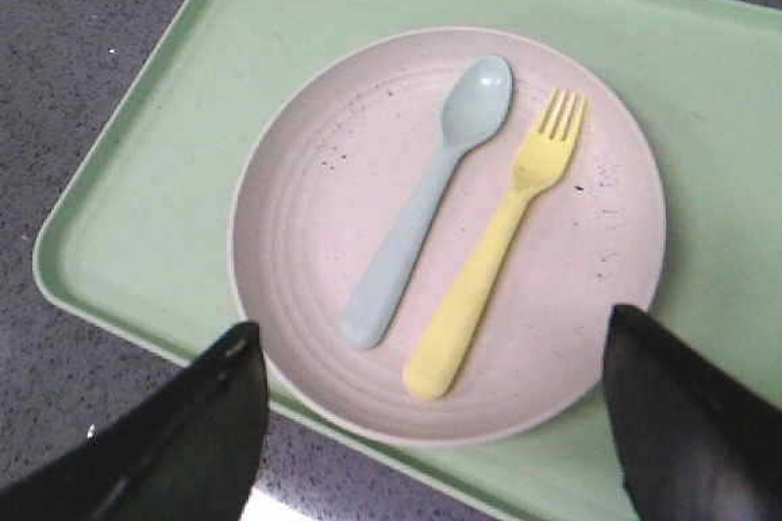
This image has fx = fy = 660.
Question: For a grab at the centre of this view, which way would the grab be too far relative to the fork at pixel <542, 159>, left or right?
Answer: left

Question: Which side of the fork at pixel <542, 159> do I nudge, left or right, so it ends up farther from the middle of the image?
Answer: left

